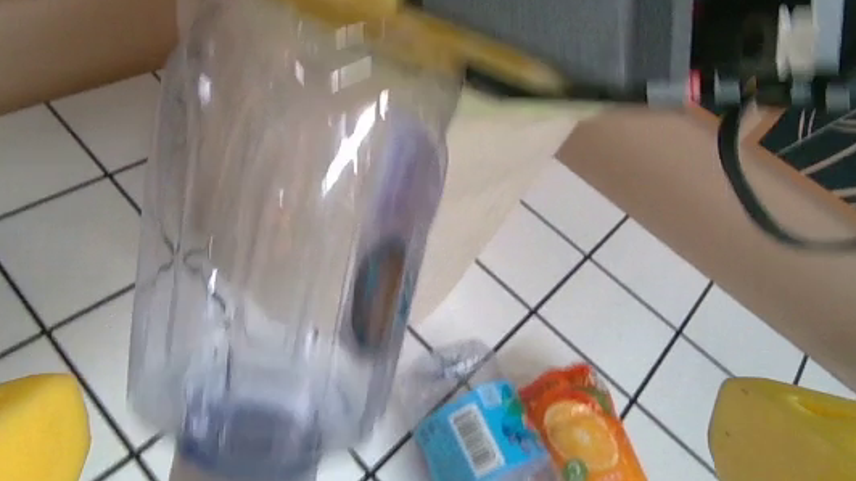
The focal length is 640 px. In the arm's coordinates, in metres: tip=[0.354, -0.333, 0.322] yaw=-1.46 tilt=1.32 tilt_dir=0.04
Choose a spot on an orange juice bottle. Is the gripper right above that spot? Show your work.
Orange juice bottle: pixel (570, 406)
Where the gripper would land: below the image
Error right in the image ≈ 0.191 m
Error up in the image ≈ 0.159 m
Image right, in the arm's axes = (cos(yaw), sin(yaw)) = (cos(-1.46), sin(-1.46)) = (0.111, -0.994)
Image up, in the arm's axes = (-sin(yaw), cos(yaw)) = (0.994, 0.111)
Move = error right * image right + error up * image up = 0.191 * (0.111, -0.994) + 0.159 * (0.994, 0.111) = (0.179, -0.172) m
Goal = tip + move = (0.354, -0.333) + (0.179, -0.172) = (0.533, -0.505) m
Length of the move = sqrt(0.179^2 + (-0.172)^2) = 0.248 m
Lined up (within 0.02 m)? 0.248 >= 0.02, so no
